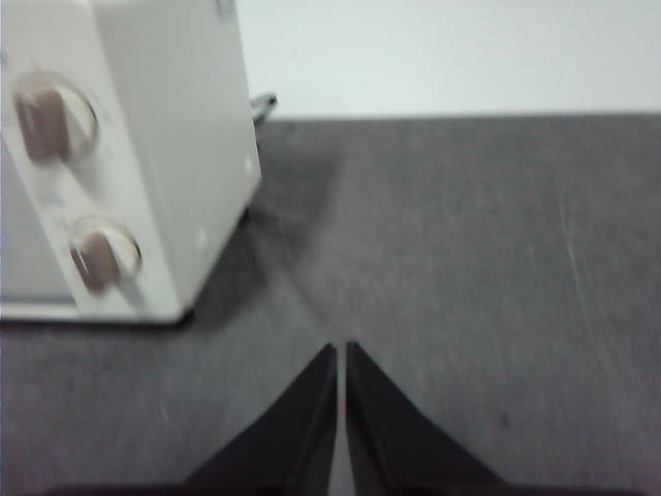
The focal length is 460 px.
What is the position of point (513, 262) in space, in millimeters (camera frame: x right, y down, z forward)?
(134, 13, 359)

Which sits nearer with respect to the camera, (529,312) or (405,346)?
(405,346)

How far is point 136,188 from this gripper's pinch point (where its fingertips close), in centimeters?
15.6

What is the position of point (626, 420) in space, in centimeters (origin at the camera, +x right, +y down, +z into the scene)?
(14.7, 8.9, 24.0)

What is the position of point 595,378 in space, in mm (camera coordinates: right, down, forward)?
(144, 74, 263)

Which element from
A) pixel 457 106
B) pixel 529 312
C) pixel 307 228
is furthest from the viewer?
pixel 457 106

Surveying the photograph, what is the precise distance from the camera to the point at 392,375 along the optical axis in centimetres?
26.9

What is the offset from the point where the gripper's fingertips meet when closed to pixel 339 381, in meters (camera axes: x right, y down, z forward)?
(-0.001, 0.047, 0.141)

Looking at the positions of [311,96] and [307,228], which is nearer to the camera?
[307,228]

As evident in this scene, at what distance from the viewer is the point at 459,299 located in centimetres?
32.5

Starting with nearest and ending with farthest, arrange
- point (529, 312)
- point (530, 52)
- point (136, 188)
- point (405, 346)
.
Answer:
1. point (136, 188)
2. point (405, 346)
3. point (529, 312)
4. point (530, 52)

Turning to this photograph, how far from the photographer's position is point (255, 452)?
74 mm

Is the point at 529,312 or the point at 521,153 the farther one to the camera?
the point at 521,153

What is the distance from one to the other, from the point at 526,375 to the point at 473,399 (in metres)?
0.037

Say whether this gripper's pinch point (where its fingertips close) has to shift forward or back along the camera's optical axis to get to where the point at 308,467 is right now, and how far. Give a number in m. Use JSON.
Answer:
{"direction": "back", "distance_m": 0.044}

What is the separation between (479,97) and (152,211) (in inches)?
21.21

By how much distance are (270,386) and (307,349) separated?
0.113 ft

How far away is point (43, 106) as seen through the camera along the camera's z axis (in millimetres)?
197

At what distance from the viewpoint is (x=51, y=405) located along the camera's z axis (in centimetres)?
26.0

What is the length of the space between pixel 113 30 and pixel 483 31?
1.731ft

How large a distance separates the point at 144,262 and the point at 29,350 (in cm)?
11.6

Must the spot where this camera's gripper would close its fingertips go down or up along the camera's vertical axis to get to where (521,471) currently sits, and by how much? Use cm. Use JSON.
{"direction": "down", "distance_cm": 7.5}

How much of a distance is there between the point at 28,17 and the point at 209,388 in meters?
0.198

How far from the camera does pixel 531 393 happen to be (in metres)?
0.256

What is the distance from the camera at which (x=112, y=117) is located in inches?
8.25

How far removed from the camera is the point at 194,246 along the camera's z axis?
285 mm

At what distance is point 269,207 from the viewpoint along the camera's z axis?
1.483 feet
